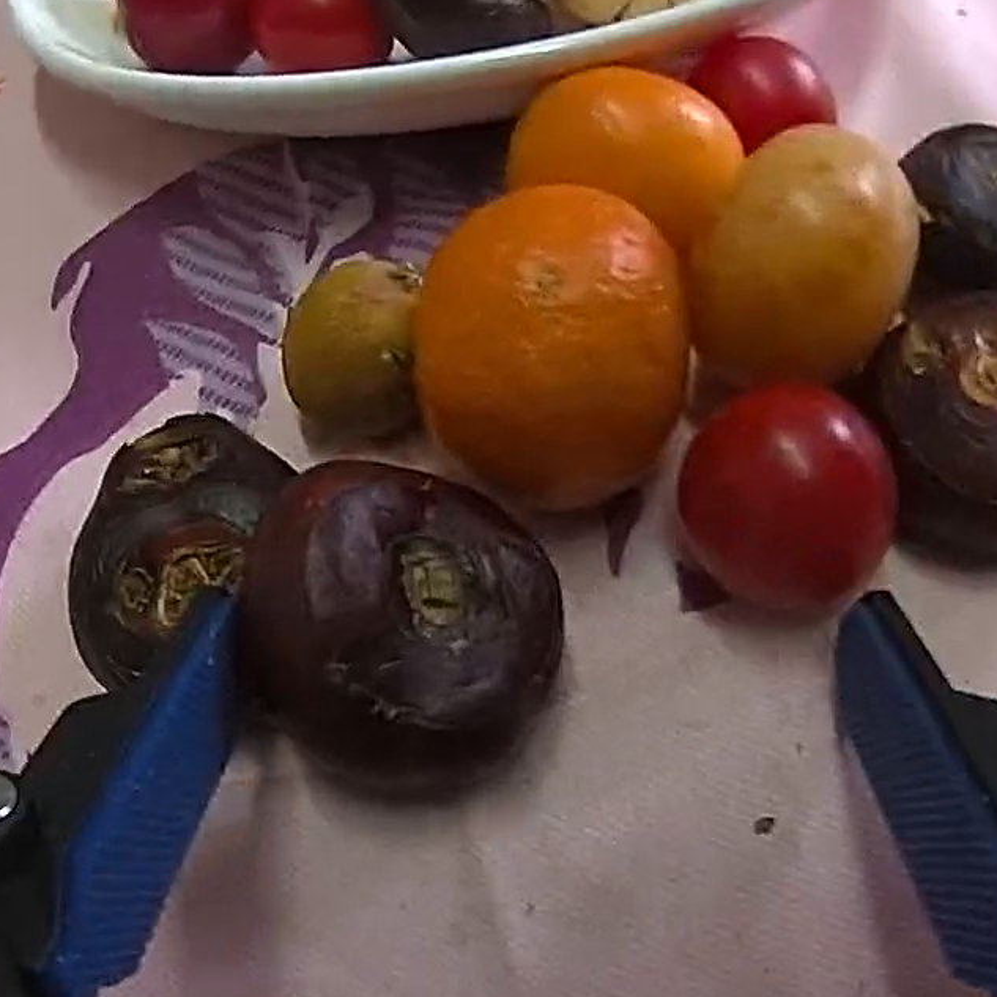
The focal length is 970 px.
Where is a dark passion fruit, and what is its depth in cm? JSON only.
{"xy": [399, 616], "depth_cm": 10.9}
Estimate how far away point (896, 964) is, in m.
0.097
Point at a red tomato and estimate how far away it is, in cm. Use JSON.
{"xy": [783, 495], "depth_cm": 11.8}
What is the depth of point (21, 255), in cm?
20.3
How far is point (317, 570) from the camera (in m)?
0.108
